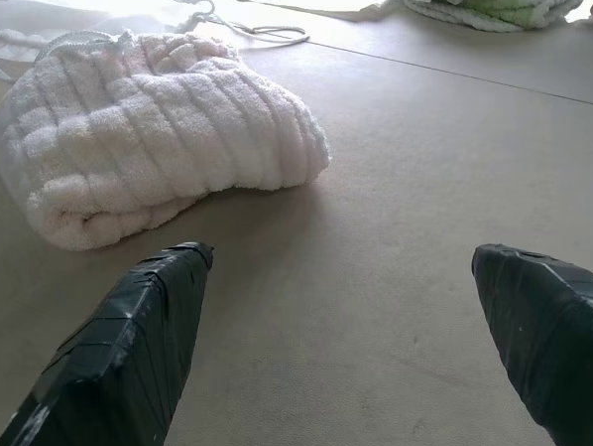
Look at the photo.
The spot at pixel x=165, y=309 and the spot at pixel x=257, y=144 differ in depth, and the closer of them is the spot at pixel x=165, y=309.
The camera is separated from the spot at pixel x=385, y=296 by 14.1 cm.
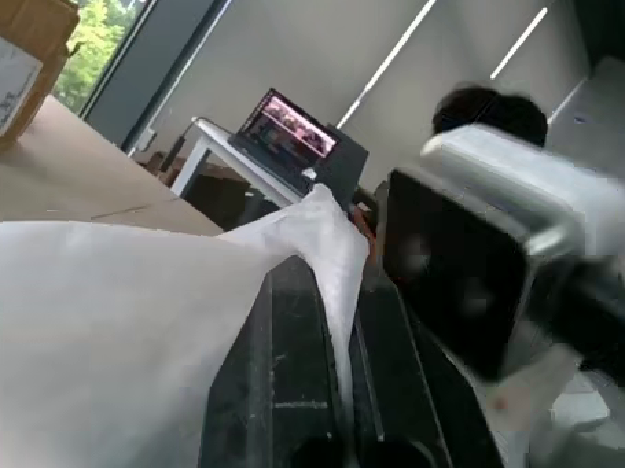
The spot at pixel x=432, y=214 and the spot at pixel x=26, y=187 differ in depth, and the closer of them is the spot at pixel x=432, y=214.
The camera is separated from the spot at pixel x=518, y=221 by 8.9 cm.
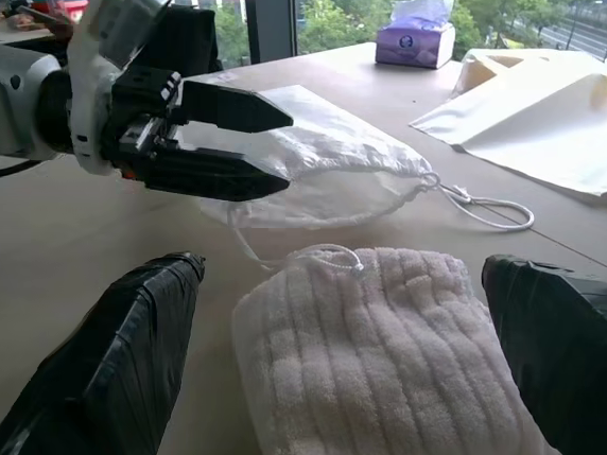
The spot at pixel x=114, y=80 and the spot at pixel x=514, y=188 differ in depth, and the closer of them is the spot at pixel x=114, y=80.
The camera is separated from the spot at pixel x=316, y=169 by 28.2 cm.
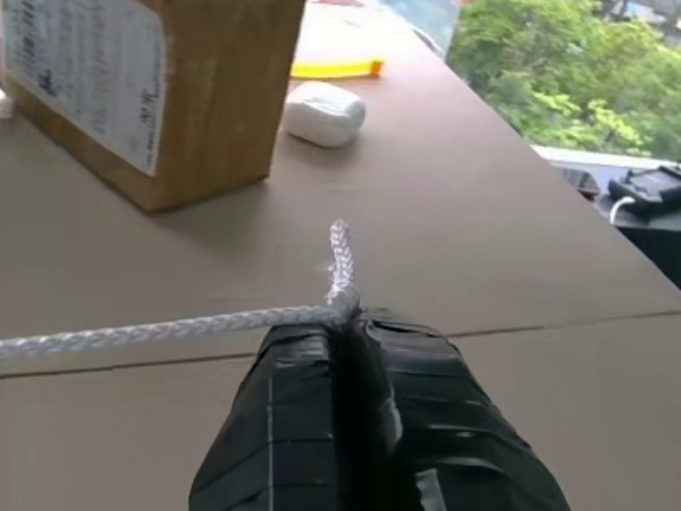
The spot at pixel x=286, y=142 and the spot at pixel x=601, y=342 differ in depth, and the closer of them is the spot at pixel x=601, y=342.
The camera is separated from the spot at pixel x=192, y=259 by 27.0 cm.
